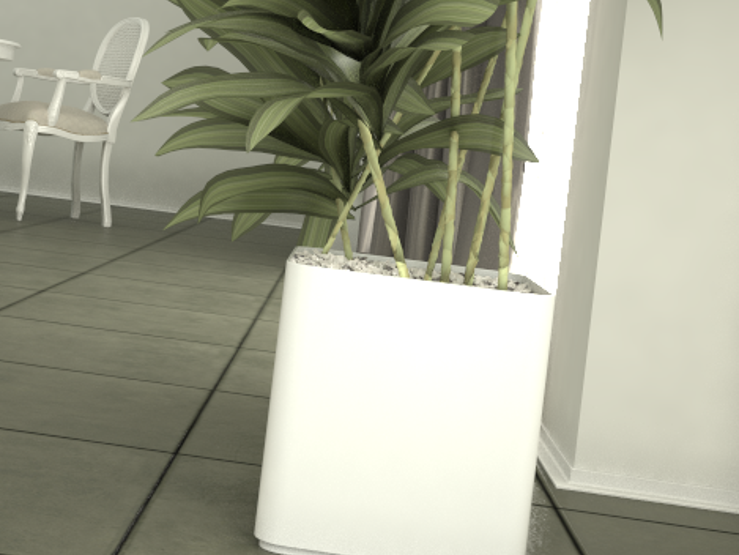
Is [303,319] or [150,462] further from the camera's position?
[150,462]

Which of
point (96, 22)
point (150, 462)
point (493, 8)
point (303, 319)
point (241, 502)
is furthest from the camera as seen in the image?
point (96, 22)

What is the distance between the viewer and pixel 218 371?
9.86 feet

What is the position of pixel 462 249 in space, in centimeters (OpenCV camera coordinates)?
(18, -5, 271)

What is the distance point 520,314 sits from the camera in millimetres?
1717

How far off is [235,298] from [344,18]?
2835mm

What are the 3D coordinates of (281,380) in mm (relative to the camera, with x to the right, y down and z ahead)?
(-109, 126, 1730)

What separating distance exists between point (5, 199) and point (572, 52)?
4300 millimetres

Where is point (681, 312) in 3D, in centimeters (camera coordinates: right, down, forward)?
(50, 5, 235)

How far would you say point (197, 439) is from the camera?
232cm

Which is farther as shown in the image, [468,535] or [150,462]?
[150,462]

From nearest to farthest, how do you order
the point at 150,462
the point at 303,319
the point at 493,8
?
the point at 493,8 < the point at 303,319 < the point at 150,462

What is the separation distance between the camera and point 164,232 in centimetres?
688

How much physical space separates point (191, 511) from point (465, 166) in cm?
108

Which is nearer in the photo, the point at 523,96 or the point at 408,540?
the point at 408,540

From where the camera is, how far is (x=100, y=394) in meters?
2.57

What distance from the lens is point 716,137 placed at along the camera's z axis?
2.33 metres

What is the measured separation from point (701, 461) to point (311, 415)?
35.3 inches

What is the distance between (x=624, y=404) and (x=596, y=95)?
549 mm

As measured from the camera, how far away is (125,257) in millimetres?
5289

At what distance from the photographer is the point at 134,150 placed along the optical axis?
868 centimetres

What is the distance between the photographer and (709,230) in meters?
2.34

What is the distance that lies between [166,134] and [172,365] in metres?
5.83
